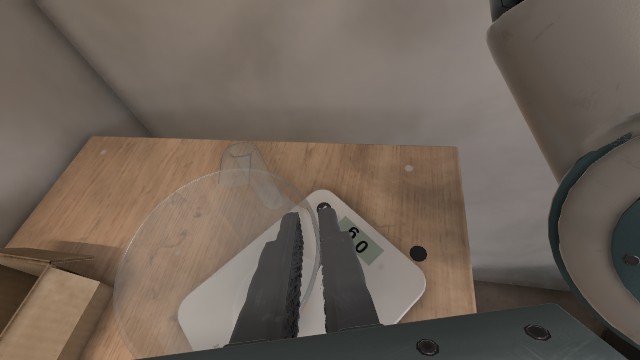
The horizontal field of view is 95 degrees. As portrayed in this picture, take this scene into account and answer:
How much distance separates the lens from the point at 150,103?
591 millimetres

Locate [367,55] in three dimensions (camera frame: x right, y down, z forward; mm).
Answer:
(68, -179, 425)

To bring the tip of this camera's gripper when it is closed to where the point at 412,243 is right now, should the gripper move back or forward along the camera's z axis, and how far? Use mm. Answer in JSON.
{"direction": "forward", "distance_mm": 131}

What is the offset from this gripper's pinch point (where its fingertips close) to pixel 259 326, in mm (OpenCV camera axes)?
(-13, 14, -112)

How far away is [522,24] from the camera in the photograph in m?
0.13

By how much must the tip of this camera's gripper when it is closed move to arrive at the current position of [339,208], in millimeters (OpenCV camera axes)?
(30, 2, 150)

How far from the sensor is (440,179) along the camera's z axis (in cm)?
37.8

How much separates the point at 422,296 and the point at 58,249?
47.5cm

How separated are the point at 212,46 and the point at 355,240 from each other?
36.4 centimetres

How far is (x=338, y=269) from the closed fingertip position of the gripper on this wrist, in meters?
0.09

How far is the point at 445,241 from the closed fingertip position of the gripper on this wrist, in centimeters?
19.8

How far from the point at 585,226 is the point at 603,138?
35 millimetres

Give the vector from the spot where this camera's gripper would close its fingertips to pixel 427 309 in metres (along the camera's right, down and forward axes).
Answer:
(0.114, 0.098, 0.091)

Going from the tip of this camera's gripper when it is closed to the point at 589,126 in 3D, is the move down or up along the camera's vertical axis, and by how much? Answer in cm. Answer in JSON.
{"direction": "up", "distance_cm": 5.3}

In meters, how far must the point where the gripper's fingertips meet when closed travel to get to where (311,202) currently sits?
0.16

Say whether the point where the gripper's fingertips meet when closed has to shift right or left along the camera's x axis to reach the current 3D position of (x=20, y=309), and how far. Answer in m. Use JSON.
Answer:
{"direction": "left", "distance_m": 0.260}

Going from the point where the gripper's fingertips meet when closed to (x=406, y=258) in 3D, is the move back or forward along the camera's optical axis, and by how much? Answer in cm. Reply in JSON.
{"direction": "forward", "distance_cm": 10.5}

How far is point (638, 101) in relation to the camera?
0.10 meters

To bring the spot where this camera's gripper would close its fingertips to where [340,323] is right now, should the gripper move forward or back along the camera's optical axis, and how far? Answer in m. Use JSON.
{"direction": "back", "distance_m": 0.116}

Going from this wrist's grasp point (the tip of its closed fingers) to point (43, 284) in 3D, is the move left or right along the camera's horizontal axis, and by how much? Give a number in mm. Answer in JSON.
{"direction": "left", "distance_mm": 252}
